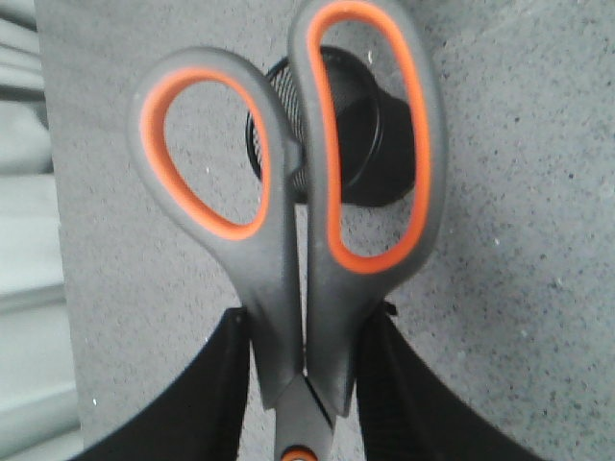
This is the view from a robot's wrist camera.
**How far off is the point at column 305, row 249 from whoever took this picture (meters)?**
Roughly 0.309 m.

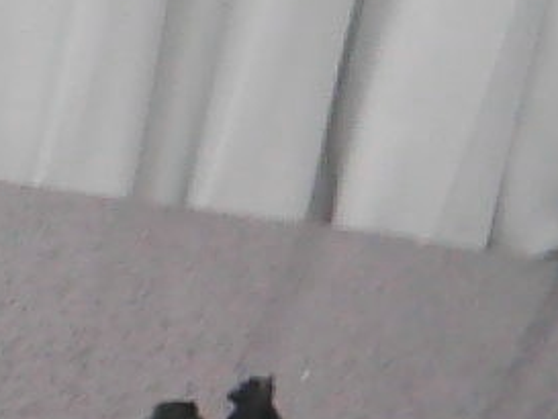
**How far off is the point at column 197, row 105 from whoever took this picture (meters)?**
Roughly 0.683 m.

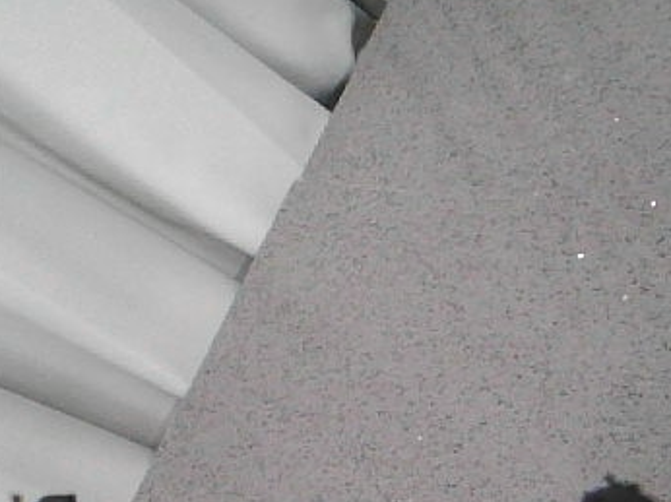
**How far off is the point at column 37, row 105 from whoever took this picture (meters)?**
Roughly 0.572 m.

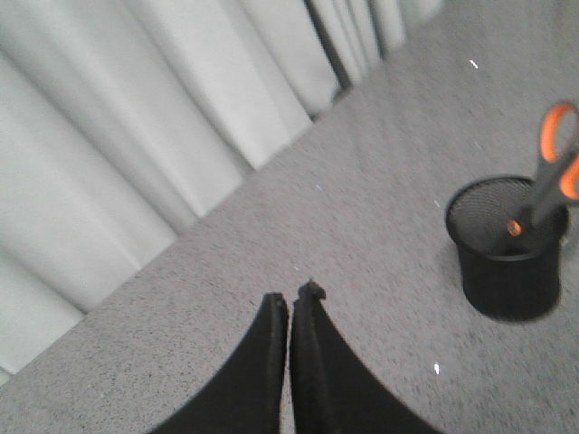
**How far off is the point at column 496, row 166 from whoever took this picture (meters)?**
Roughly 0.529 m.

